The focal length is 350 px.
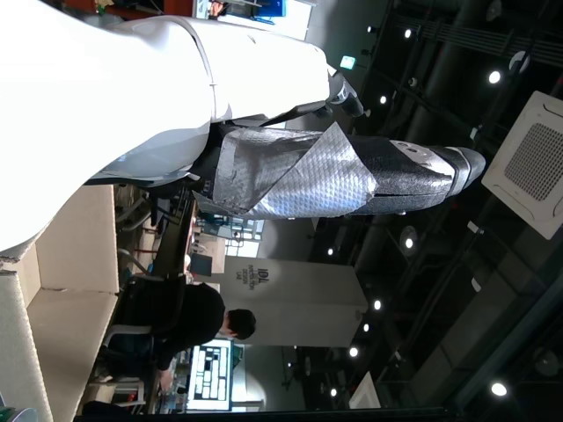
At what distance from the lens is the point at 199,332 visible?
2.065 metres

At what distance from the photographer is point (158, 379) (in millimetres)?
2082

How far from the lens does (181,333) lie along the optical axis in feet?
6.913
